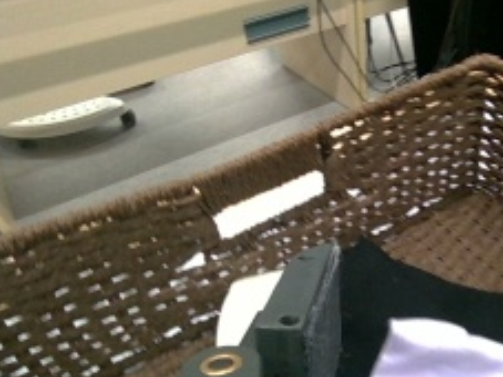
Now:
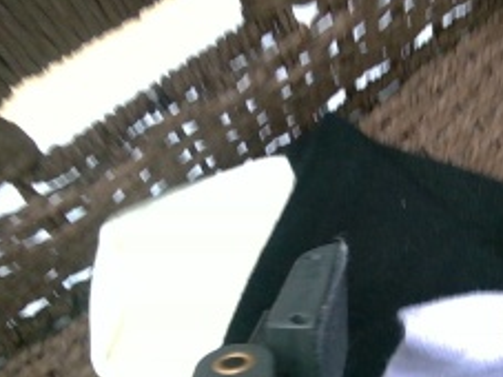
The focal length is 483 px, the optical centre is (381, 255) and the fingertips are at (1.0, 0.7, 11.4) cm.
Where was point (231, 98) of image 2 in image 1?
[310, 227]
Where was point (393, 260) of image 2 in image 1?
[387, 305]
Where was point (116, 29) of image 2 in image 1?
[271, 190]
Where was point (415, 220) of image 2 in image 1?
[400, 288]
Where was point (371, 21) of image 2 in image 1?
[384, 199]
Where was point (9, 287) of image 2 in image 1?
[178, 309]
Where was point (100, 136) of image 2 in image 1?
[247, 236]
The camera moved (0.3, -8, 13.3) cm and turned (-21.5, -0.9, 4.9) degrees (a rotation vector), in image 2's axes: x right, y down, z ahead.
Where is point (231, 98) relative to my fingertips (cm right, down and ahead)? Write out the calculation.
Match in image 1: (310, 227)
Lens distortion: small
Corrected for the turn = (310, 227) rotated by (21.5, 0.9, -4.9) degrees = (301, 39)
Parallax in x = 301 - 231 = 70 px
Pixels from centre = 301 - 381 = -80 px
Depth = (focal length × move right - pixels from centre × move ahead) / parallax = (483 × 0.3 - (-80) × 13.3) / 70 = (144.9 - (-1064)) / 70 = 1208.9 / 70 = 17.3 cm
Right of the camera = (x - centre x) × depth / focal length = (231 - 381) × 17.3 / 483 = -5.4 cm
Down from the camera = (y - centre y) × depth / focal length = (98 - 255) × 17.3 / 483 = -5.6 cm
Offset = (right, down, depth) - fingertips = (-5.4, -5.6, 17.3) - (1.0, 0.7, 11.4) = (-6.4, -6.3, 5.9) cm
If I closed now, would that point be between the fingertips? no
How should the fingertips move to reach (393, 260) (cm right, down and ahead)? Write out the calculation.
Match in image 1: (387, 305)
Lens distortion: small
Corrected for the turn = (387, 305) rotated by (21.5, 0.9, -4.9) degrees = (391, 119)
Parallax in y = 119 - 260 = -141 px
Pixels from centre = 119 - 255 = -136 px
Depth = (focal length × move down - pixels from centre × move ahead) / parallax = (483 × (-8) - (-136) × 13.3) / (-141) = (-3864 - (-1808.8)) / (-141) = -2055.2 / (-141) = 14.6 cm
Right of the camera = (x - centre x) × depth / focal length = (393 - 381) × 14.6 / 483 = 0.4 cm
Down from the camera = (y - centre y) × depth / focal length = (260 - 255) × 14.6 / 483 = 0.2 cm
Offset = (right, down, depth) - fingertips = (0.4, 0.2, 14.6) - (1.0, 0.7, 11.4) = (-0.6, -0.5, 3.2) cm
If I closed now, would that point be between the fingertips? no
